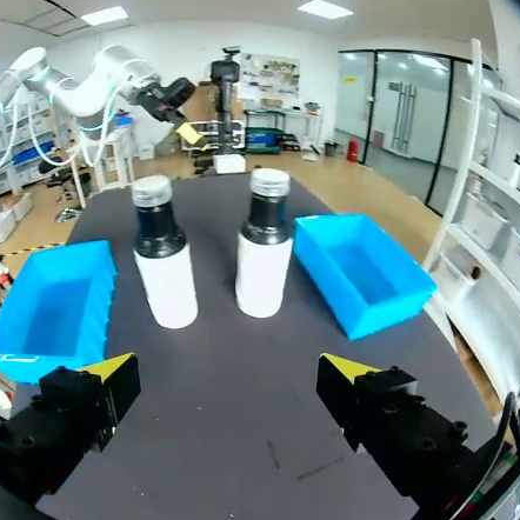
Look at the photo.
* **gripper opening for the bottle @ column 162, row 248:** 62 mm
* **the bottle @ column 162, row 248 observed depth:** 248 mm
